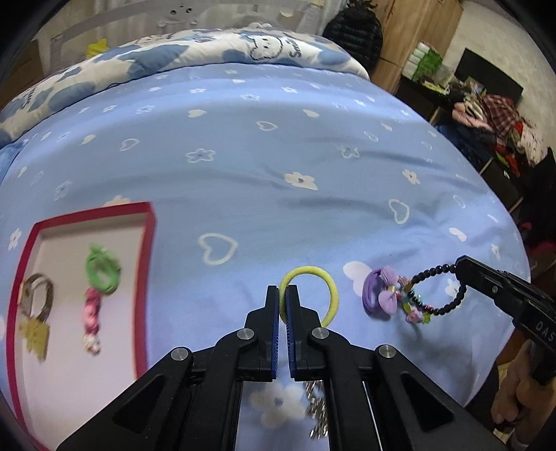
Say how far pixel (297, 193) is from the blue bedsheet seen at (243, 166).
7.8 centimeters
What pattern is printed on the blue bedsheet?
It has light-coloured hearts and flowers scattered across it.
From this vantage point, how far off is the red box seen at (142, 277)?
15.0 centimeters
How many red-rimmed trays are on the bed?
One
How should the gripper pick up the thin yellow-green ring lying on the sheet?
Pinch one side of its band gently and lift it without stretching or bending it.
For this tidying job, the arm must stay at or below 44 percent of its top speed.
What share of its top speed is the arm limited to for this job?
The arm is limited to 44 percent of its top speed.
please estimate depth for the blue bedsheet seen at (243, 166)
25.6 centimeters
